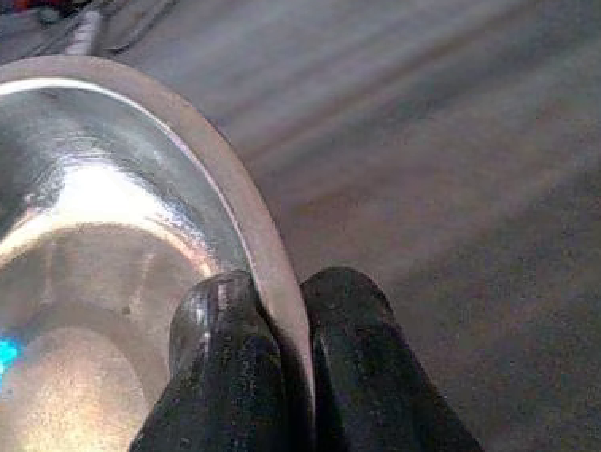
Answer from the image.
Between point (209, 35) and point (18, 354), the nearer to the camera turns out to be point (18, 354).
From the look of it, point (131, 142) is 0.128 m from the camera.
Of point (387, 261) and point (535, 112), the more remote from the camera is point (535, 112).
In this image, the depth of point (86, 185) is roughly 0.147 m.
Point (263, 441) lies at roughly 0.061 m from the camera.
Point (535, 112) lies at a distance from point (131, 142) of about 0.114 m.
Between point (387, 261) and point (18, 354), the distance is 0.094 m.
